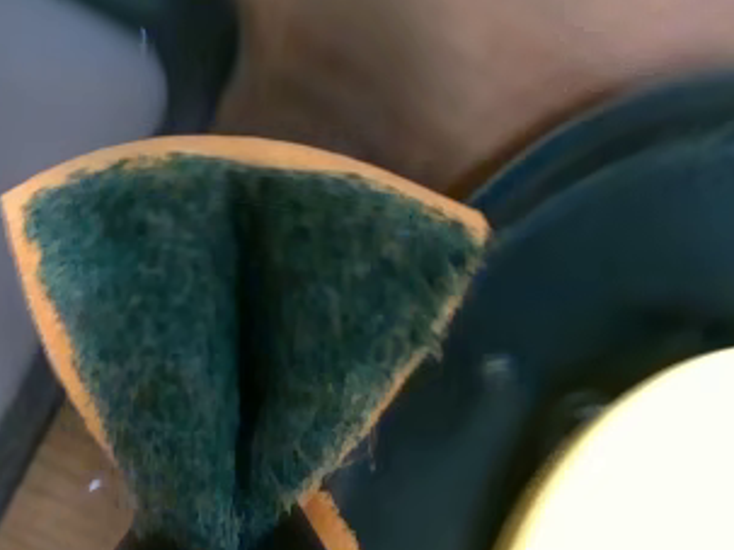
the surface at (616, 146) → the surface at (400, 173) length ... 6.0 cm.
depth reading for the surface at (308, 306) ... 8.7 cm.
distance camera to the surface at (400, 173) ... 21.7 cm.
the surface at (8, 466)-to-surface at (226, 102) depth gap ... 3.8 cm.
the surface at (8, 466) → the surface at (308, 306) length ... 11.0 cm.
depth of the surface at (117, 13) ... 18.3 cm.
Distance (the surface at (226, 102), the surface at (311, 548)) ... 14.6 cm.
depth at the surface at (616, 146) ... 23.0 cm.
